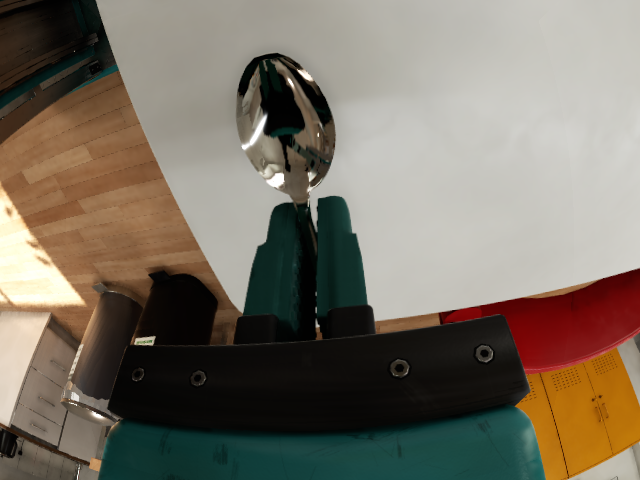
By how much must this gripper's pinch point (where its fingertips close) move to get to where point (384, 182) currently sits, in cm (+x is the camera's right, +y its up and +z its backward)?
(3.7, 3.0, -4.2)

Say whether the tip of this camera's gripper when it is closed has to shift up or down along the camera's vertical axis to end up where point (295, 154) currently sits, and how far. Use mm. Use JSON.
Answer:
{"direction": "up", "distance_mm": 26}

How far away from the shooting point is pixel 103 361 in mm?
1165

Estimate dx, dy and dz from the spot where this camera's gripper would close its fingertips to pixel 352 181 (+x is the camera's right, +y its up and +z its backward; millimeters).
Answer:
(19, 30, -41)

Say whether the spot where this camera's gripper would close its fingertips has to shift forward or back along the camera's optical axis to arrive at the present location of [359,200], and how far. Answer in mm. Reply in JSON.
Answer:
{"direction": "forward", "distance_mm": 50}

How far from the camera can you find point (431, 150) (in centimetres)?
15.9

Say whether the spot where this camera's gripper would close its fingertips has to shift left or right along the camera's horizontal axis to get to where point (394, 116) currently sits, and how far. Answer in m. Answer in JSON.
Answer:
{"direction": "right", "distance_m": 0.037}

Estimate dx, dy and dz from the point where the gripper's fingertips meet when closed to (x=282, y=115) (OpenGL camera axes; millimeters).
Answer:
(-10, 37, 37)

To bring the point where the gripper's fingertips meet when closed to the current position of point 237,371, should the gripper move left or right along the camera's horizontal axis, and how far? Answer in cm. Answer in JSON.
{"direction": "left", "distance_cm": 1.6}

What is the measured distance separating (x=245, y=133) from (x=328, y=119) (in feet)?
0.083

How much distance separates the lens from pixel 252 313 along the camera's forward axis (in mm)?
83

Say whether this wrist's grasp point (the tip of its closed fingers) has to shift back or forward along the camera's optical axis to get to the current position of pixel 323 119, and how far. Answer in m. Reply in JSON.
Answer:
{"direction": "back", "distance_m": 0.040}

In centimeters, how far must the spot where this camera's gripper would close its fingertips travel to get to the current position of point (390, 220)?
7.6

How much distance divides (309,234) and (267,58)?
6.0 centimetres

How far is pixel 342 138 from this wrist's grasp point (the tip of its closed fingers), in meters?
0.055

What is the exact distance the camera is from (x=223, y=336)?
159.5 cm

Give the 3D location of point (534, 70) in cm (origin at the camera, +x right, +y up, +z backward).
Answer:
(10.9, 8.6, -12.3)

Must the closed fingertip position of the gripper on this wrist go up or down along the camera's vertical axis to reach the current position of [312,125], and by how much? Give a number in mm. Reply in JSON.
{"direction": "up", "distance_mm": 34}

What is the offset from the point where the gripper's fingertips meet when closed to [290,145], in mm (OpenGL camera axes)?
(-8, 29, 31)
